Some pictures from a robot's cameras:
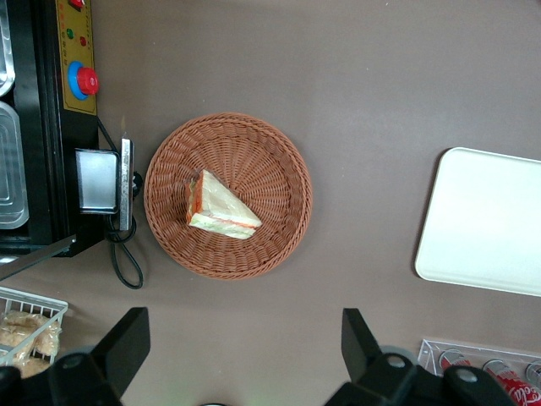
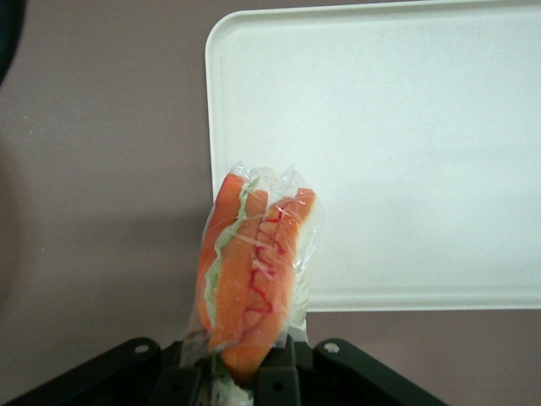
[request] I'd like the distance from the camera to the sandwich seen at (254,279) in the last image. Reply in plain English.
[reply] The camera depth at the sandwich seen at (254,279) in the last image is 11.6 centimeters.
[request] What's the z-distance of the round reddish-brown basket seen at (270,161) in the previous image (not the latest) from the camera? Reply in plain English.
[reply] In camera coordinates, the round reddish-brown basket seen at (270,161) in the previous image (not the latest) has a depth of 59.6 centimeters.
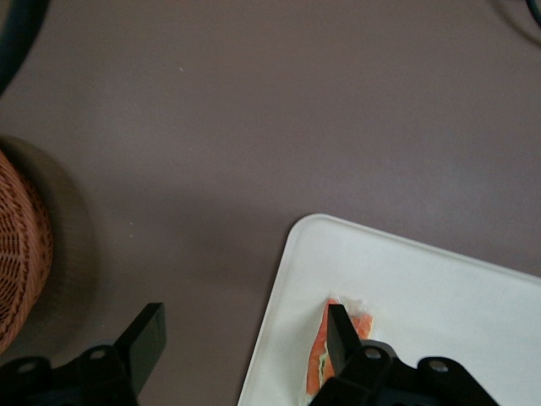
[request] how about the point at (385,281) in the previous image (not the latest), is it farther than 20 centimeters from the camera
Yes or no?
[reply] Yes.
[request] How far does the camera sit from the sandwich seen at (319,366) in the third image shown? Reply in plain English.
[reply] The distance from the camera to the sandwich seen at (319,366) in the third image shown is 33.1 centimeters.
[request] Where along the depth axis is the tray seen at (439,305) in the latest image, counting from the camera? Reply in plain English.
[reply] The photo places the tray seen at (439,305) in the latest image at a depth of 34.4 centimeters.
